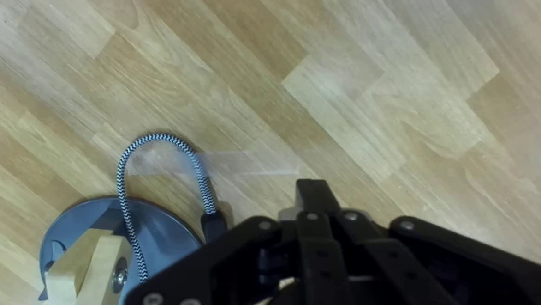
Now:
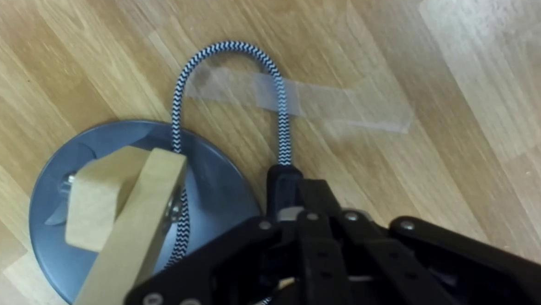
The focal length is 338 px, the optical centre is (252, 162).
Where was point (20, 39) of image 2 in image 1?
[4, 156]
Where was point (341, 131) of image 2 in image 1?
[249, 180]
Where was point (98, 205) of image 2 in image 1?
[64, 288]
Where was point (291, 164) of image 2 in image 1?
[217, 211]
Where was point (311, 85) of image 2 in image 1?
[218, 152]
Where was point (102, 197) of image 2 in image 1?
[65, 285]
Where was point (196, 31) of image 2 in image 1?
[125, 129]
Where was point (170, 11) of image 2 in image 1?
[102, 119]
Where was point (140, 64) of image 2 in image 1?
[91, 158]
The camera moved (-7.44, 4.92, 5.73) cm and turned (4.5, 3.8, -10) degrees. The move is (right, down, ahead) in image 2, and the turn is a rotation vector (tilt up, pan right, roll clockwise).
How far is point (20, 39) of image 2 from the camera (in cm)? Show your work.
Match in image 1: (4, 156)
Lens distortion: small
Without the rotation = (4, 156) rotated by (-4.5, -3.8, 10) degrees = (-28, 136)
Disparity in y = 136 - 39 = 97 px
Pixels from centre = 136 - 162 = -26 px
Depth = (focal length * move down - pixels from centre * move ahead) / disparity = (338 * 4.92 - (-26) * 5.73) / 97 = (1662.96 - (-148.98)) / 97 = 1811.94 / 97 = 18.7 cm
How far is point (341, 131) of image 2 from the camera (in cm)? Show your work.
Match in image 1: (249, 180)
Lens distortion: small
Without the rotation = (249, 180) rotated by (-4.5, -3.8, 10) degrees = (221, 204)
Disparity in x = 221 - 341 = -120 px
Pixels from centre = 221 - 252 = -31 px
Depth = (focal length * move right - pixels from centre * move ahead) / disparity = (338 * (-7.44) - (-31) * 5.73) / (-120) = (-2514.72 - (-177.63)) / (-120) = -2337.09 / (-120) = 19.5 cm
